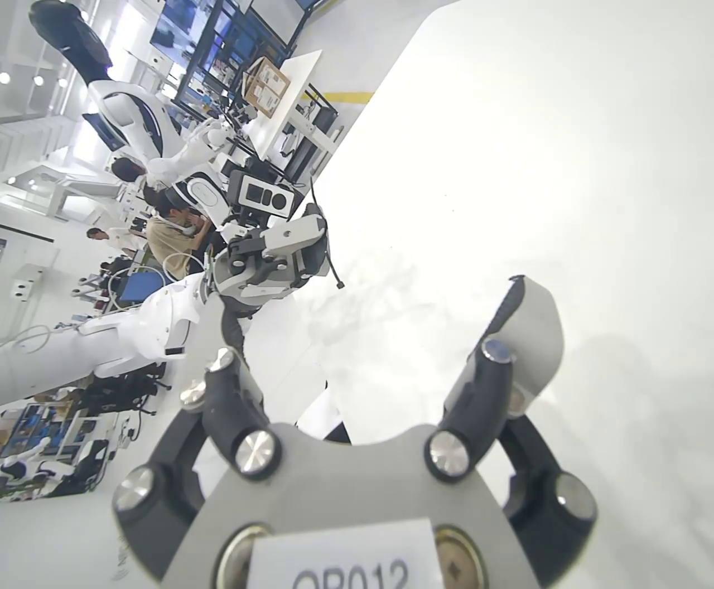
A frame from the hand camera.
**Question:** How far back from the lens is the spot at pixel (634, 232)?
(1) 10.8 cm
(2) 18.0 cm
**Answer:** (2) 18.0 cm

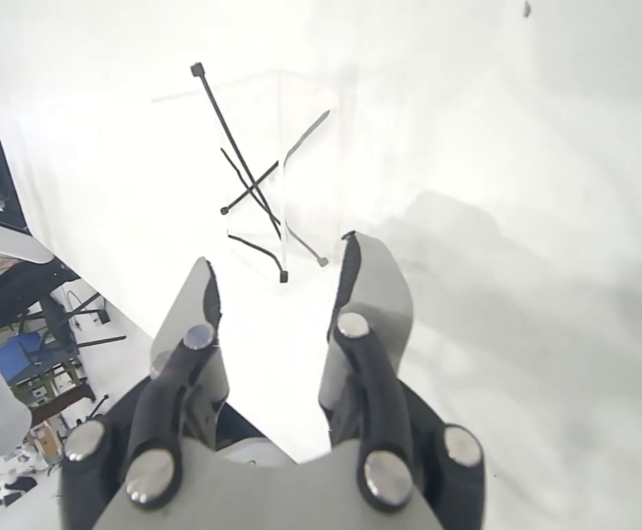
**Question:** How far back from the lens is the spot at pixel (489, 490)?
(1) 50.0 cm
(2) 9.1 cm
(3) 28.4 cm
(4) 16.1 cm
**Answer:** (4) 16.1 cm

